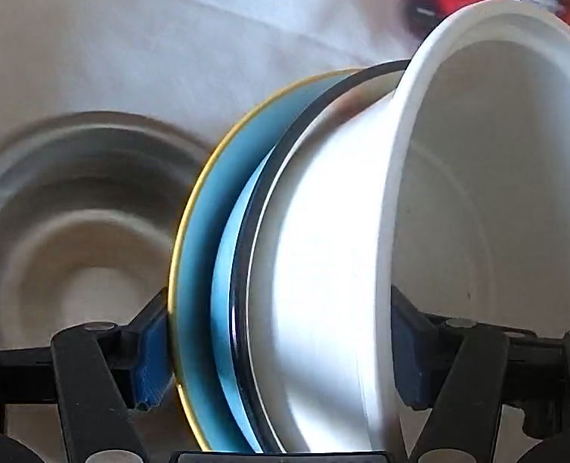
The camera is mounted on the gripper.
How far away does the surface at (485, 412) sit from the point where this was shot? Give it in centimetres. 7.4 cm
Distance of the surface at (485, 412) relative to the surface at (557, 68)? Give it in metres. 0.124 m
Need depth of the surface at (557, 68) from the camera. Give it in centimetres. 15.5 cm
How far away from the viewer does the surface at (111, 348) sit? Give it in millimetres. 100 mm
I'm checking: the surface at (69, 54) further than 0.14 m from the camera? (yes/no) Yes
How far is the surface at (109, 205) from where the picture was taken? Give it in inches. 11.1 in
